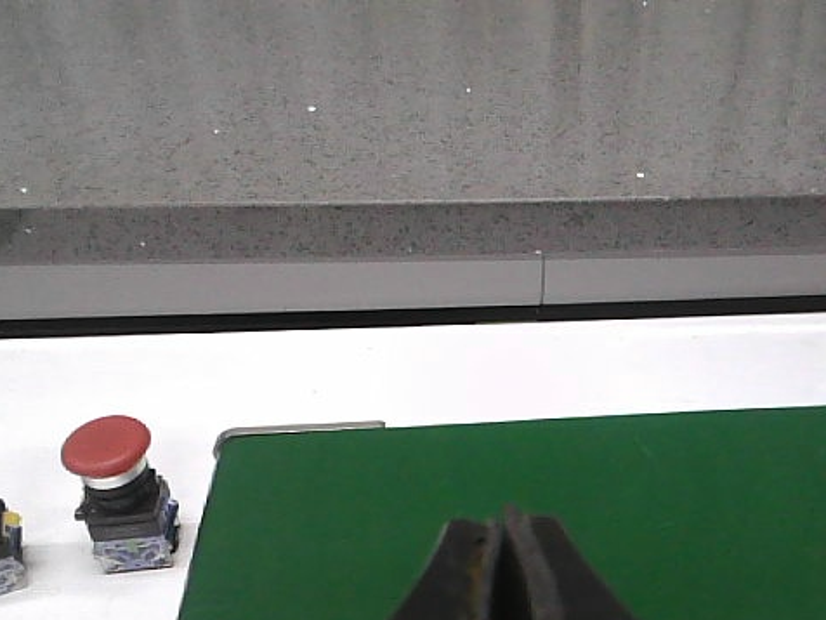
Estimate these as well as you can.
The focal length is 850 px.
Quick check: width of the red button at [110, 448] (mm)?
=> 38 mm
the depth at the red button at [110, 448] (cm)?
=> 39.0 cm
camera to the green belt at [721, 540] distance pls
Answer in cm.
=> 35.4 cm
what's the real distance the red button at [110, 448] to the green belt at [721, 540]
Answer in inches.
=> 10.8 in
